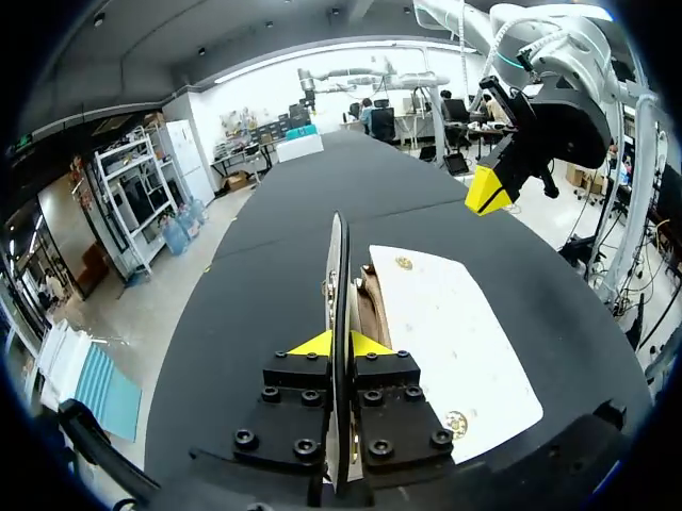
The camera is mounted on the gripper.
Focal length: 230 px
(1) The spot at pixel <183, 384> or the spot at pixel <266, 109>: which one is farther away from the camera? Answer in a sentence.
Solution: Of the pair the spot at pixel <183, 384> and the spot at pixel <266, 109>, the one farther out is the spot at pixel <266, 109>.
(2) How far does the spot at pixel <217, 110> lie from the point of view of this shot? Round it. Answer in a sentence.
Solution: The range from the camera to the spot at pixel <217, 110> is 4.1 m.
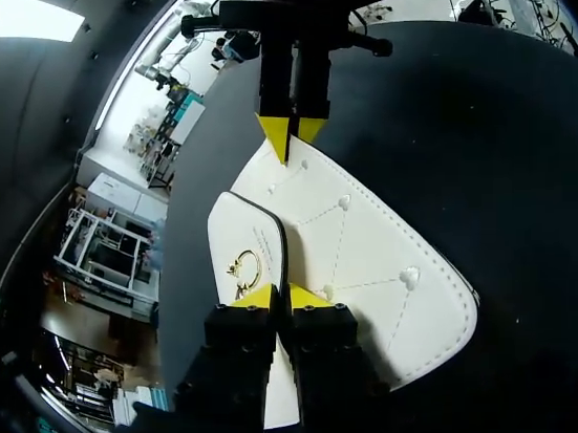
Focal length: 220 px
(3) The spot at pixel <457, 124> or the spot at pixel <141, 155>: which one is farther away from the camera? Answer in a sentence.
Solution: Of the pair the spot at pixel <457, 124> and the spot at pixel <141, 155>, the one farther out is the spot at pixel <141, 155>.
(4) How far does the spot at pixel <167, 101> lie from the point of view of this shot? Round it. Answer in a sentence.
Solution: The range from the camera to the spot at pixel <167, 101> is 4.1 m.
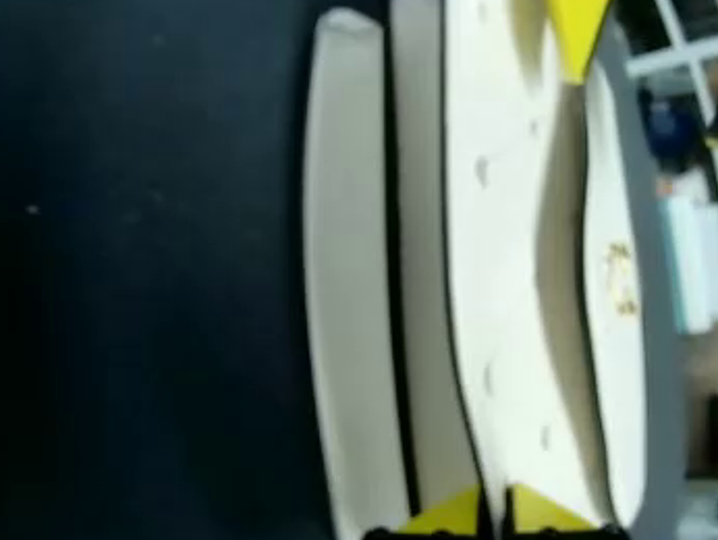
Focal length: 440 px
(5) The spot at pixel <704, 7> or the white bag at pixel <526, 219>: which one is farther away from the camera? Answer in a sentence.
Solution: Of the pair the spot at pixel <704, 7> and the white bag at pixel <526, 219>, the one farther out is the spot at pixel <704, 7>.
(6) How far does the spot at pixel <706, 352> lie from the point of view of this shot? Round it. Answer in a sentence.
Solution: The range from the camera to the spot at pixel <706, 352> is 3.1 m.
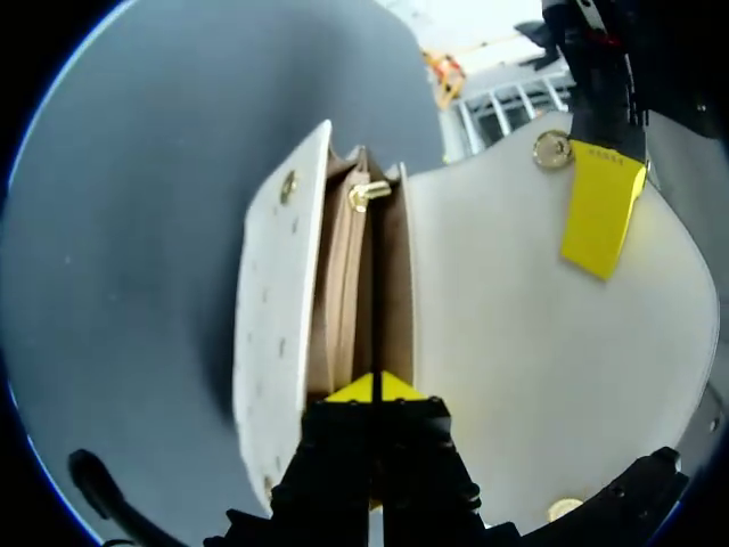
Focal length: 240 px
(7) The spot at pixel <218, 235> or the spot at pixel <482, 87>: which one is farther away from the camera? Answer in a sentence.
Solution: Of the pair the spot at pixel <218, 235> and the spot at pixel <482, 87>, the one farther out is the spot at pixel <482, 87>.
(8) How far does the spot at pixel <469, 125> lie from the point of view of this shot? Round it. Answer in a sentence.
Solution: The range from the camera to the spot at pixel <469, 125> is 2.6 m.
